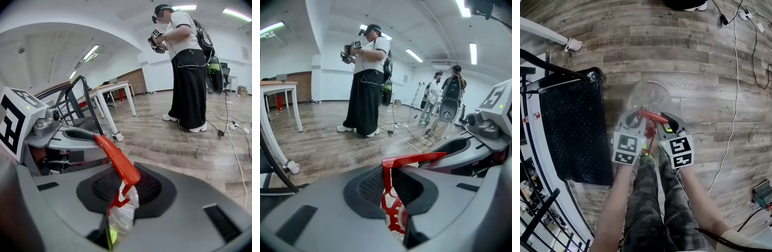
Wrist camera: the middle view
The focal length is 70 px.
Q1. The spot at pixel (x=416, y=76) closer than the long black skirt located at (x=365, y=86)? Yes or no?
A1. no

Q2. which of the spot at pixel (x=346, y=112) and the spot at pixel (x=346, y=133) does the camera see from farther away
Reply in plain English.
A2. Looks like the spot at pixel (x=346, y=112).

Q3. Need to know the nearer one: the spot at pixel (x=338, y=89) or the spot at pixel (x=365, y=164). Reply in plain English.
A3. The spot at pixel (x=365, y=164) is closest.

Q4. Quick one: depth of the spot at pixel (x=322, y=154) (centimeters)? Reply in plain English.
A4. I'd estimate 64cm.

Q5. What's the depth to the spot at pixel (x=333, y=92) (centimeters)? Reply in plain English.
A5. Maybe 306cm.

